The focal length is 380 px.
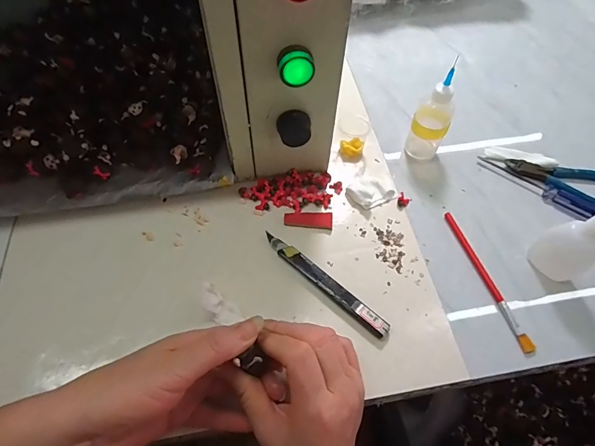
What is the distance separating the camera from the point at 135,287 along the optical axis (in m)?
0.35

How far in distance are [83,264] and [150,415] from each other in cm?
19.3

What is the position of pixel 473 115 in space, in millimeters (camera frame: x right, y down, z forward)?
(218, -134, 466)

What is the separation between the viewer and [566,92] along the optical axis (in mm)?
500

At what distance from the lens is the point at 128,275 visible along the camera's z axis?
0.35 m

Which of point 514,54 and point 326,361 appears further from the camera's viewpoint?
point 514,54

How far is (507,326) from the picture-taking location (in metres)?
0.33

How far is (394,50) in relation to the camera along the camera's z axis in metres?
0.53

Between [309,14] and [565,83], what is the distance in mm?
431

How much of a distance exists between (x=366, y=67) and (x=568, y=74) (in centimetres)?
28.1

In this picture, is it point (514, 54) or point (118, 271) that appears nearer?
point (118, 271)

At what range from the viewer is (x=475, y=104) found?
18.75 inches

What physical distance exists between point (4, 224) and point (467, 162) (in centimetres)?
50.1

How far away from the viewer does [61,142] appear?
400 mm

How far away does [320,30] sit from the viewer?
28.0 centimetres

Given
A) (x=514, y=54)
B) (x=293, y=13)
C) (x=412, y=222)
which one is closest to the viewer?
(x=293, y=13)

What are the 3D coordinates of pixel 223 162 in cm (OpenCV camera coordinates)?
(-8.0, -6.6, 40.6)

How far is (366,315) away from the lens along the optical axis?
32.6 centimetres

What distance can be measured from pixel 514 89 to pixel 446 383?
39.7 centimetres

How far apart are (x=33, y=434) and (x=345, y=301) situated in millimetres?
233

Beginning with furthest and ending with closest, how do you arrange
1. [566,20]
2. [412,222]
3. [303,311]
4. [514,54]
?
1. [566,20]
2. [514,54]
3. [412,222]
4. [303,311]

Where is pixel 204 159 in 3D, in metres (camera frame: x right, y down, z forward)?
(-0.098, -0.067, 0.398)

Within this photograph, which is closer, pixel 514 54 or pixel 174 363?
pixel 174 363
